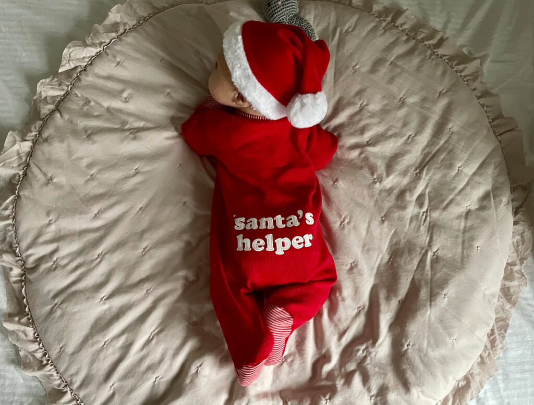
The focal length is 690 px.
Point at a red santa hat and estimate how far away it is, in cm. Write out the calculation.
Pixel: (278, 70)
Edges: (231, 24), (324, 116)
Apparent size = √((324 - 231)² + (116 - 24)²) = 131 px
True size ≈ 18.9 cm
Depth = focal length · true size / apparent size = 690 · 18.9 / 131 = 99.5 cm
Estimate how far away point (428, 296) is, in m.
1.092
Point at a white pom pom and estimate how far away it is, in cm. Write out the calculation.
Pixel: (307, 109)
Edges: (288, 119), (326, 99)
Apparent size = √((326 - 288)² + (119 - 99)²) = 43 px
True size ≈ 6.2 cm
Depth = focal length · true size / apparent size = 690 · 6.2 / 43 = 99.5 cm
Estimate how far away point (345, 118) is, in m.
1.202
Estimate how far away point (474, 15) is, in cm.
132.4
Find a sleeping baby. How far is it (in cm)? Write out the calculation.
Pixel: (266, 188)
Edges: (253, 380), (266, 23)
Apparent size = √((266 - 253)² + (380 - 23)²) = 357 px
True size ≈ 54.6 cm
Depth = focal length · true size / apparent size = 690 · 54.6 / 357 = 105.5 cm
